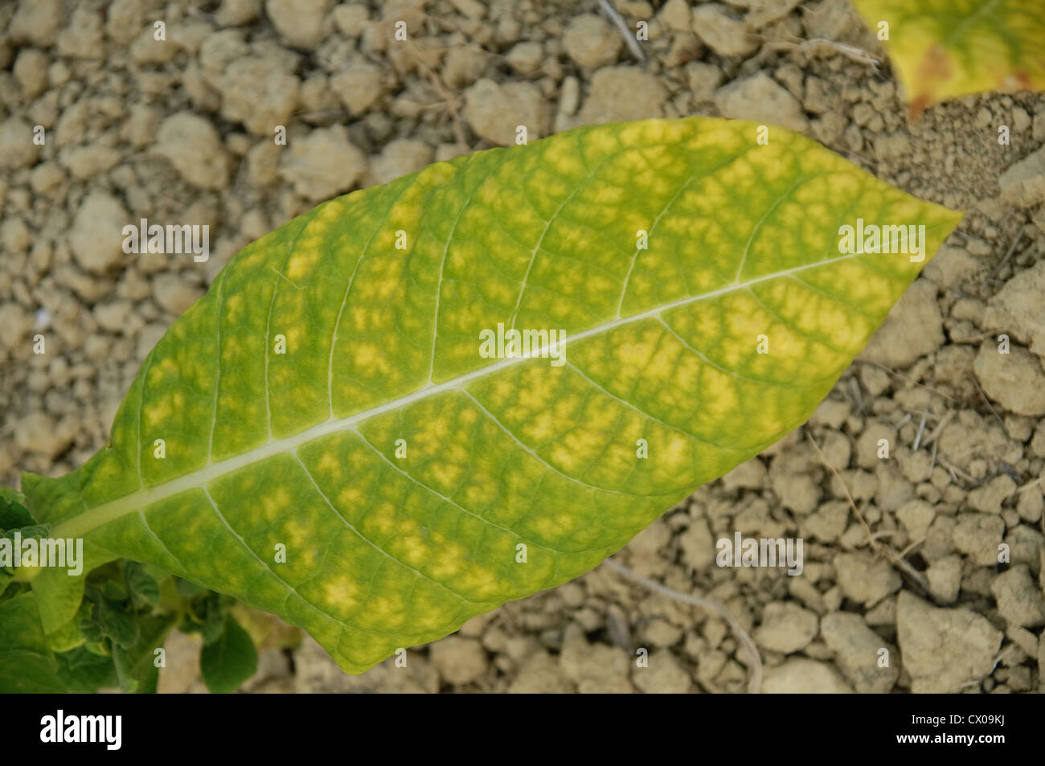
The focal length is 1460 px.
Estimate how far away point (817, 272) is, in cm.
32.6
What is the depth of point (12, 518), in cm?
38.6
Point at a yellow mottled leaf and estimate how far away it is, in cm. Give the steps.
Position in the image: (474, 424)
Edges: (35, 581), (951, 211)
Size in the image = √((951 − 35)² + (581 − 211)²) = 988 px
Physical size ≈ 24.1 cm
Distance from the camera = focal length × physical size / size in the image = 1460 × 24.1 / 988 = 35.6 cm
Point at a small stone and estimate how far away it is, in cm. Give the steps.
Position in the image: (944, 645)
Edges: (897, 619), (989, 670)
Size in the image = √((989 − 897)² + (670 − 619)²) = 105 px
Physical size ≈ 3.2 cm
Distance from the camera = focal length × physical size / size in the image = 1460 × 3.2 / 105 = 44.5 cm
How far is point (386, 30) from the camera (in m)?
0.50
